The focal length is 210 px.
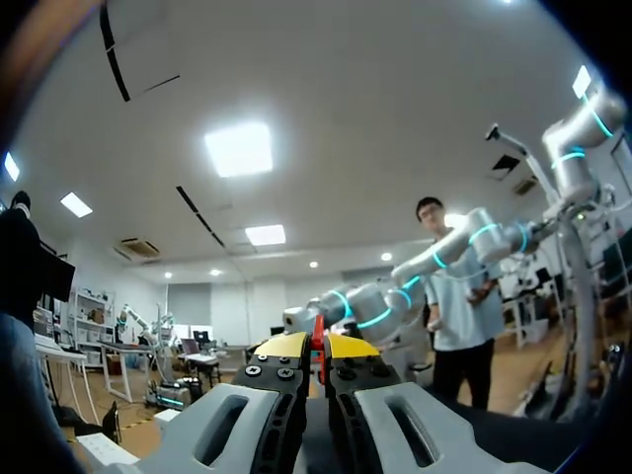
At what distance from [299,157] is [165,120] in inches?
55.05

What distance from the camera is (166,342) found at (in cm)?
212.4

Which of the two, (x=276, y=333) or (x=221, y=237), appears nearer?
(x=221, y=237)

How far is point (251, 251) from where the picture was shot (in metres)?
3.905

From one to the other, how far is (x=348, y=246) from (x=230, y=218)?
7.891 ft

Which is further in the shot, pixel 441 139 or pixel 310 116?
pixel 441 139

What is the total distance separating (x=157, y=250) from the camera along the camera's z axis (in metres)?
3.214

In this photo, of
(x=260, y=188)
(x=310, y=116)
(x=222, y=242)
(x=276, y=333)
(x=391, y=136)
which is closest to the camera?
(x=310, y=116)

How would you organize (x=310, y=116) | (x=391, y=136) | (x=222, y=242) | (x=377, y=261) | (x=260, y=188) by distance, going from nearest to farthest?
(x=310, y=116), (x=391, y=136), (x=260, y=188), (x=222, y=242), (x=377, y=261)

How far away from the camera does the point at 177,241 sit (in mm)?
3081

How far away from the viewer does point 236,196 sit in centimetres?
238.5

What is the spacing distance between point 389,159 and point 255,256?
298.9 cm

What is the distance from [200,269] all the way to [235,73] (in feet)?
13.360

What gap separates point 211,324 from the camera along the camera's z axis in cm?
469.4

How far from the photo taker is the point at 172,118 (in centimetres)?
120.7

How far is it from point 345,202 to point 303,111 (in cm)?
158.1

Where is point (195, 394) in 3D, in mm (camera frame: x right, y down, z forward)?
(-1552, 1865, 1734)

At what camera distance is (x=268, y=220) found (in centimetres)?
303.6

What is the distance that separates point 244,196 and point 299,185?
0.700 metres

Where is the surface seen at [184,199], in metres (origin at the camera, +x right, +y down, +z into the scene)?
(-1.722, -0.558, 2.204)

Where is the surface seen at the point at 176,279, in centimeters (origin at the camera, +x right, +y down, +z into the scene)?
(-381.4, 95.1, 454.0)

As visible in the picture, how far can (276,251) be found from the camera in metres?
4.038

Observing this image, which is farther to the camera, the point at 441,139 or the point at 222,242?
the point at 222,242
